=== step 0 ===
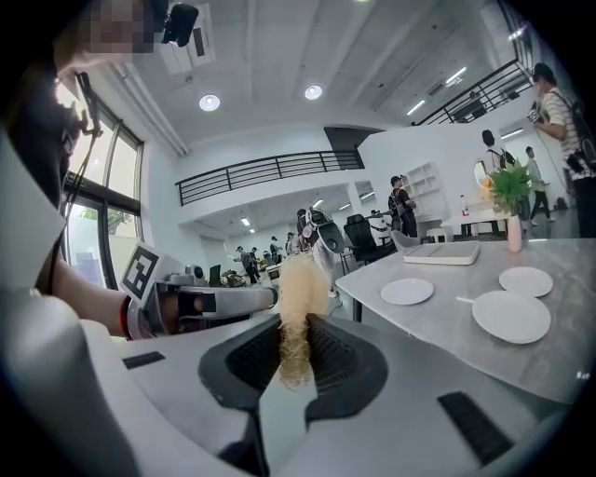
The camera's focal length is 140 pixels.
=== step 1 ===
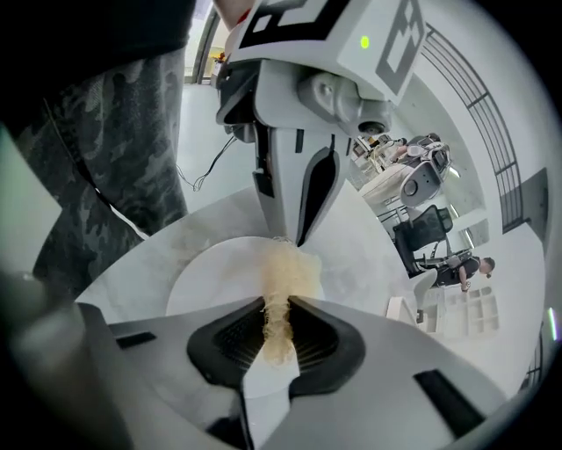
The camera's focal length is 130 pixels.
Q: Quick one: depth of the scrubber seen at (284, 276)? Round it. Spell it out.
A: Twelve centimetres
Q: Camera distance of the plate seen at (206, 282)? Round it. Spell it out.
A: Ten centimetres
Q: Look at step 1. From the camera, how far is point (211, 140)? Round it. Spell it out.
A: One hundred twenty-two centimetres
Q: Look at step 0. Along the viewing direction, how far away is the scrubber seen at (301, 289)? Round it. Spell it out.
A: Ten centimetres
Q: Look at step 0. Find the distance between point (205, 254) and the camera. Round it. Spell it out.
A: Four hundred two centimetres
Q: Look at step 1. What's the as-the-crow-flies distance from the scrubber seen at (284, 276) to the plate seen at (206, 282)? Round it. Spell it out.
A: Seven centimetres
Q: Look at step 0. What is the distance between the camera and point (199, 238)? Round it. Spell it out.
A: Three hundred ninety-seven centimetres
